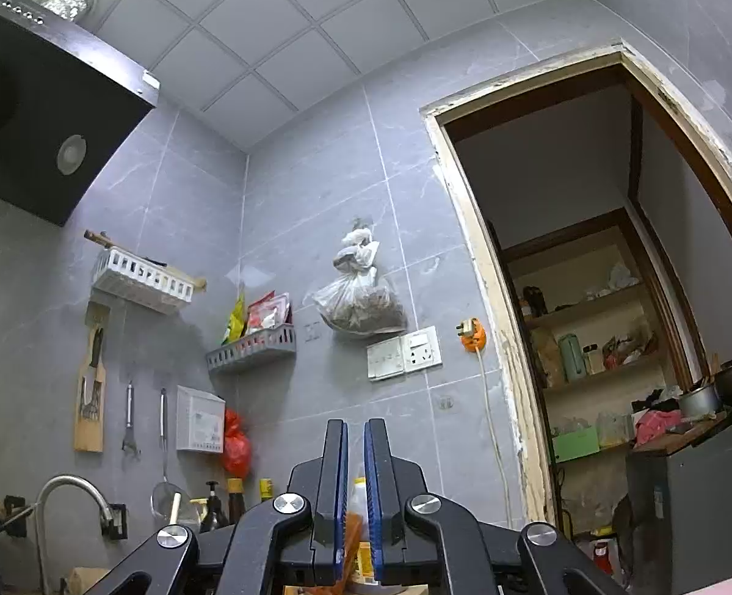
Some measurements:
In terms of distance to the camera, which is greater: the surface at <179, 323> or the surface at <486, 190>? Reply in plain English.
The farther one is the surface at <486, 190>.

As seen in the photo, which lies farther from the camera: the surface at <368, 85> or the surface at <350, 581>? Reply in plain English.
Probably the surface at <368, 85>.

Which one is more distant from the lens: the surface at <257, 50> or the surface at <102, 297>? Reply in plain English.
It would be the surface at <257, 50>.

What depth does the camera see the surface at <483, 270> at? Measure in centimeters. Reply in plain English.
80.2 centimeters.

